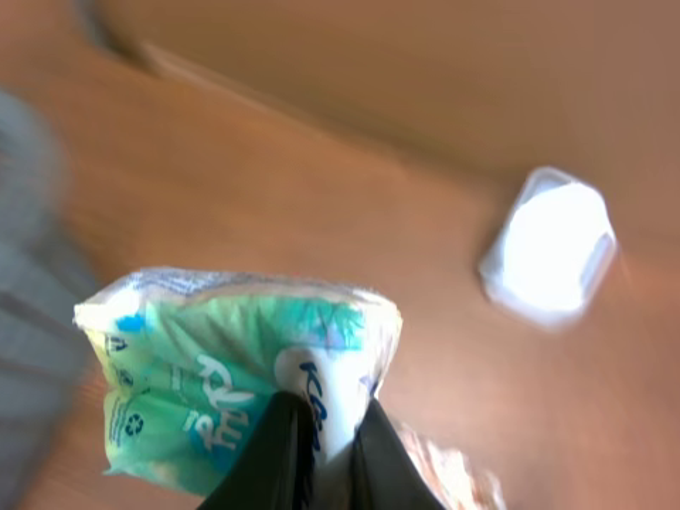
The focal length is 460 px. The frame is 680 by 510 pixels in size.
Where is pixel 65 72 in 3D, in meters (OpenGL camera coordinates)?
(-0.384, 0.255, -0.627)

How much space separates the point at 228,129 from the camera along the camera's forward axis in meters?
0.620

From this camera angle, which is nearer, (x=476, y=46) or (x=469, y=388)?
(x=476, y=46)

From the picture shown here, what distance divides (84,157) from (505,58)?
0.508 m

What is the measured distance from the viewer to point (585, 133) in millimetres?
489

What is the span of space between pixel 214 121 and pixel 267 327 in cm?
59.5

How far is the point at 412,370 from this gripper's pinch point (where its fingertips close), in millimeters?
441

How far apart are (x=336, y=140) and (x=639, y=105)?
1.137 feet

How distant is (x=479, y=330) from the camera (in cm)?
54.6

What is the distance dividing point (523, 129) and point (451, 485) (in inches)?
15.31

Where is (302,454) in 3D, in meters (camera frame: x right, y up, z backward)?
(-0.006, -0.033, -0.076)

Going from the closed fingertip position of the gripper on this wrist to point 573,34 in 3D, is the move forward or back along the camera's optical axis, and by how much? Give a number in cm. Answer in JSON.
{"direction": "forward", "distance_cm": 31.1}

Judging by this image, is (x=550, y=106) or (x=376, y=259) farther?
(x=376, y=259)

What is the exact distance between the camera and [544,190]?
53.6cm

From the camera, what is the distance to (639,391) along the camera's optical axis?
0.539m

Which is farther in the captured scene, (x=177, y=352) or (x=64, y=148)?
(x=64, y=148)

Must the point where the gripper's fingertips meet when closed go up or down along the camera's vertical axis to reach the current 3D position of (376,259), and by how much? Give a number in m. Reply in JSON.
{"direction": "up", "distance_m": 0.028}

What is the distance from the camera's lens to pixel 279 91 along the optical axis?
629mm

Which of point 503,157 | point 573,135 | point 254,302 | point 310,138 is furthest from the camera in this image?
point 310,138

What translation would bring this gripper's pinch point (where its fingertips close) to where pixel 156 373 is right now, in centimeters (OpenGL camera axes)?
(-3.4, 0.9, 0.0)

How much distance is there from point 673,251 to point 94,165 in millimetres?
740

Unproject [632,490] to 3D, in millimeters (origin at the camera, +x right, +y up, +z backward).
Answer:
(310, -251, -494)

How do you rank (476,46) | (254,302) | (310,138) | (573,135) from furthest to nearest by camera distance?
(310,138), (573,135), (476,46), (254,302)

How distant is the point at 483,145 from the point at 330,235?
0.215 meters

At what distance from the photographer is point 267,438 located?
73 mm

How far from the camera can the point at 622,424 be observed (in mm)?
521

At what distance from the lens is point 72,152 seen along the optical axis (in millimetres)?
577
